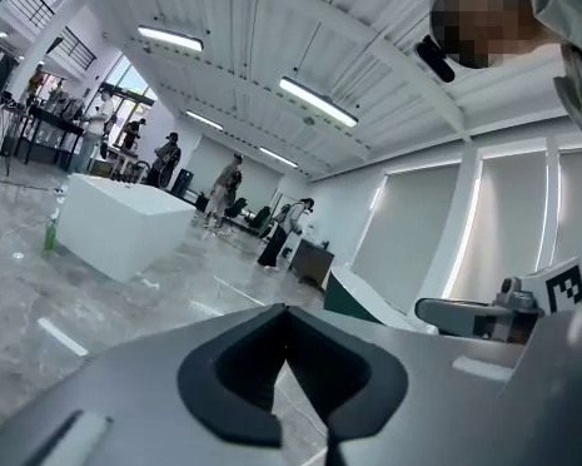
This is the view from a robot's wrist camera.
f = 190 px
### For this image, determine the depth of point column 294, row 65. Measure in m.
2.0m

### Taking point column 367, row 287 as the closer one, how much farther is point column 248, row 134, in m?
2.2m

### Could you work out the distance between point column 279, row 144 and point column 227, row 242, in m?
2.9m

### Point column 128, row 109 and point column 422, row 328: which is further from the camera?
point column 128, row 109

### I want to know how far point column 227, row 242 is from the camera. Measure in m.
3.9m

